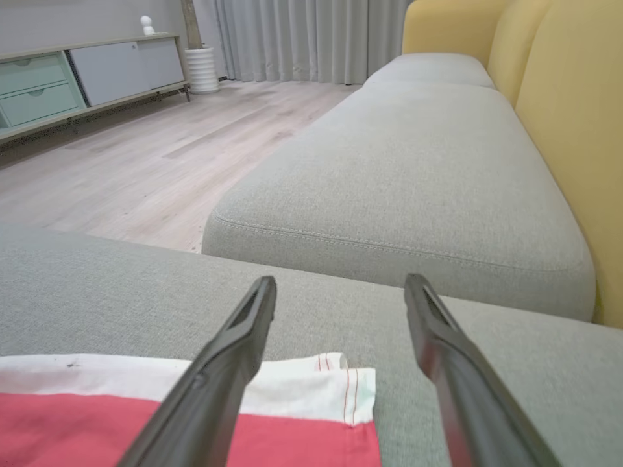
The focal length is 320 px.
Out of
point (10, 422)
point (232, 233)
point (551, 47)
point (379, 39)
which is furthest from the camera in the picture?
point (379, 39)

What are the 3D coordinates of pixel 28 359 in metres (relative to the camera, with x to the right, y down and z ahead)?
(-0.173, 0.077, 0.195)

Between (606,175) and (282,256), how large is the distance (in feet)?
1.532

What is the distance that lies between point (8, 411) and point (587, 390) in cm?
34.7

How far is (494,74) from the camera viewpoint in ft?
5.120

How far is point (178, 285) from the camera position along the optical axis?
0.979 ft

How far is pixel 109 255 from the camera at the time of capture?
0.359m

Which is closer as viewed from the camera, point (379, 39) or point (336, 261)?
point (336, 261)

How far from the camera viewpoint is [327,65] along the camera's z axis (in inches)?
132.11

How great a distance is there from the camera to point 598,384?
18.8cm

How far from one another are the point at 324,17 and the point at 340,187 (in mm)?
3327

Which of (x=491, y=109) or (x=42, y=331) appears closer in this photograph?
(x=42, y=331)

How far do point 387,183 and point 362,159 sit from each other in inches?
3.69

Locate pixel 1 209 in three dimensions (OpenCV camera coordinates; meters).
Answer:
(-1.262, -0.098, 1.352)

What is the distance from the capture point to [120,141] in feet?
6.698

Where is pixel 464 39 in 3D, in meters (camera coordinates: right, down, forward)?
(1.004, -1.269, 2.091)

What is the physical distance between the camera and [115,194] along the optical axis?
4.574ft

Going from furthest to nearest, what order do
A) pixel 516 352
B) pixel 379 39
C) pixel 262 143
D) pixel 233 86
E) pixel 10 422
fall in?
pixel 233 86, pixel 379 39, pixel 262 143, pixel 516 352, pixel 10 422

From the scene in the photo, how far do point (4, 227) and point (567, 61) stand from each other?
1065 millimetres

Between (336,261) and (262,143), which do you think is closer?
(336,261)

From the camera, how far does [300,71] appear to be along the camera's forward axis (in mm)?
3515

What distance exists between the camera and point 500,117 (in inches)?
31.68

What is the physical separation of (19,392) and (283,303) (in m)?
0.172
